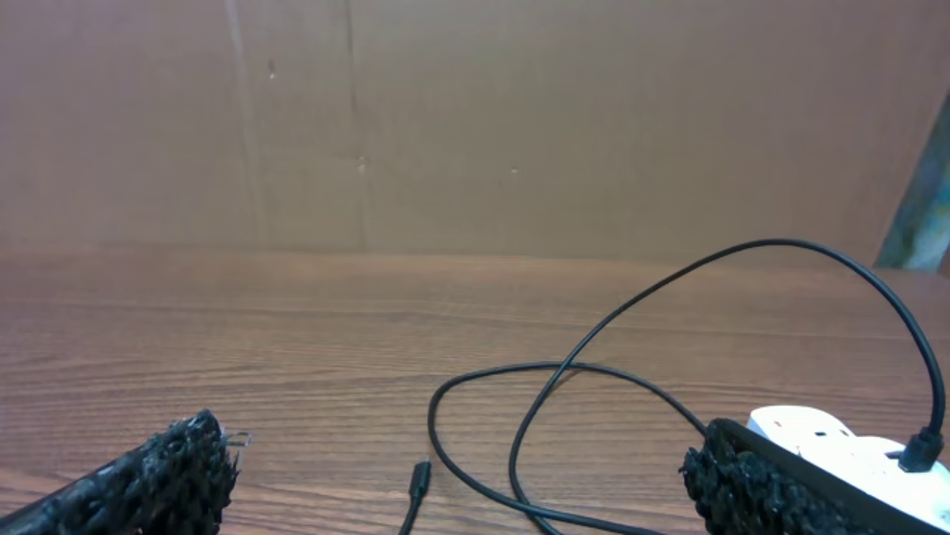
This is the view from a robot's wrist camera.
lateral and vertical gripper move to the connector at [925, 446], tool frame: Right 238 mm and down 120 mm.
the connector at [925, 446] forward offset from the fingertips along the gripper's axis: 119 mm.
